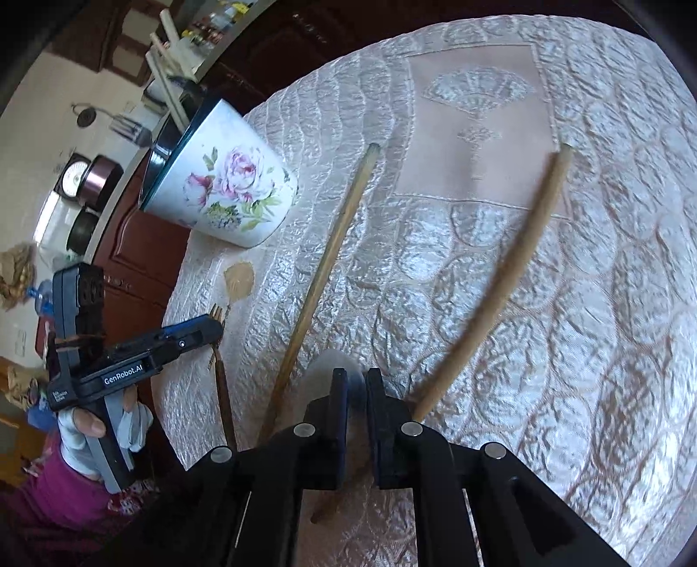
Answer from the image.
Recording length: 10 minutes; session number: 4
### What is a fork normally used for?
Picking up and eating food

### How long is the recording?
10 minutes

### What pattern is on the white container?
Pink flowers with green leaves

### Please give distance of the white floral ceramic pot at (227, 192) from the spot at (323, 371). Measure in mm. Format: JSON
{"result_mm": 147}

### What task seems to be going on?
Someone is using hand-held grippers to pick up utensils from a table, perhaps to put them in the container.

